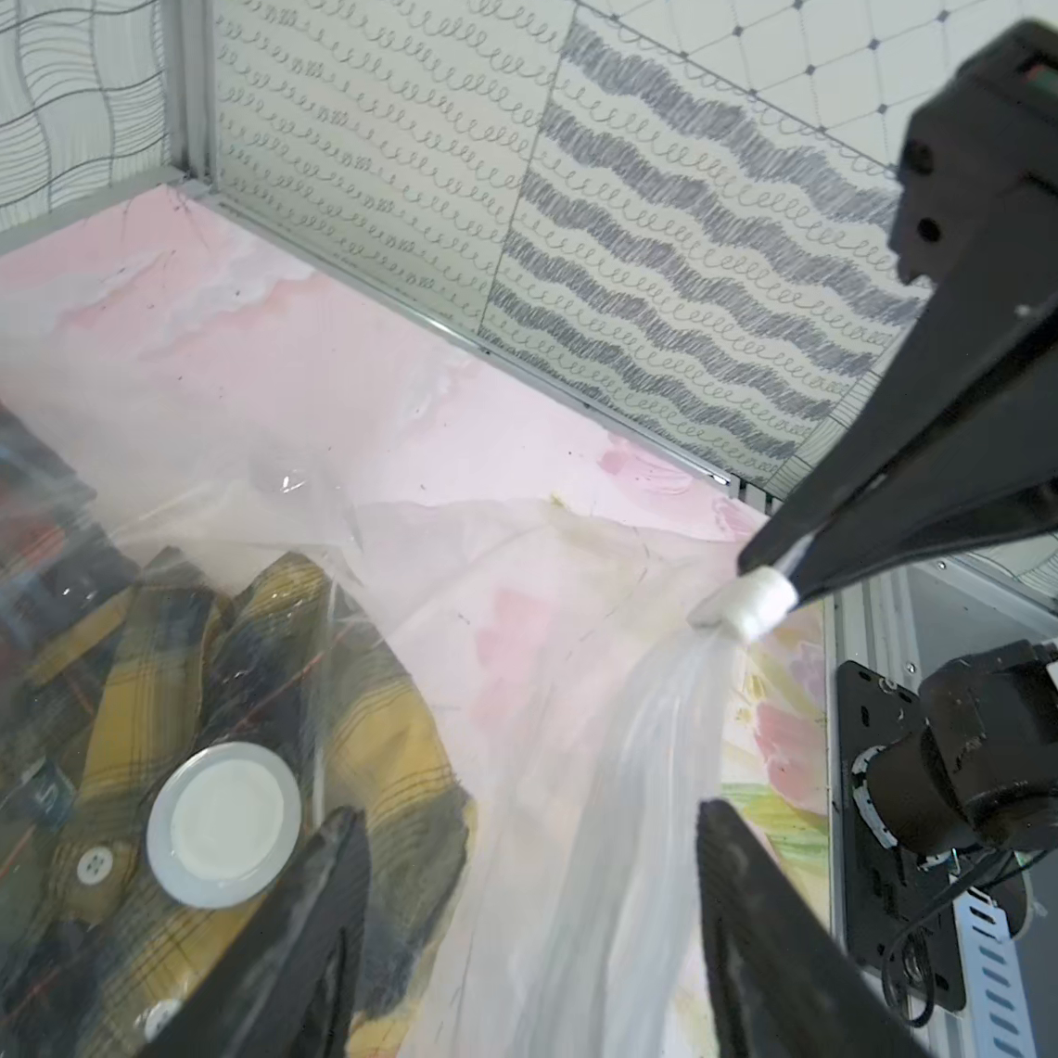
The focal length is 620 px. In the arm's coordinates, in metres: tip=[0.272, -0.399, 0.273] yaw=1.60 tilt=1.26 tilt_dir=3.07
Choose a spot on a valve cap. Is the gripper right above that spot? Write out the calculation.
Valve cap: pixel (223, 824)
Going straight down, the gripper lands at: (361, 1033)
Error right in the picture ≈ -0.067 m
Error up in the picture ≈ 0.046 m
Picture right, in the arm's axes = (cos(yaw), sin(yaw)) = (cos(1.60), sin(1.60)) = (-0.029, 1.000)
Picture up, in the arm's axes = (-sin(yaw), cos(yaw)) = (-1.000, -0.029)
Move = error right × picture right + error up × picture up = -0.067 × (-0.029, 1.000) + 0.046 × (-1.000, -0.029) = (-0.044, -0.068) m
Goal = tip + move = (0.272, -0.399) + (-0.044, -0.068) = (0.228, -0.467) m
Length of the move = √((-0.044)² + (-0.068)²) = 0.081 m
Lined up (within 0.02 m)? 0.081 ≥ 0.02, so no
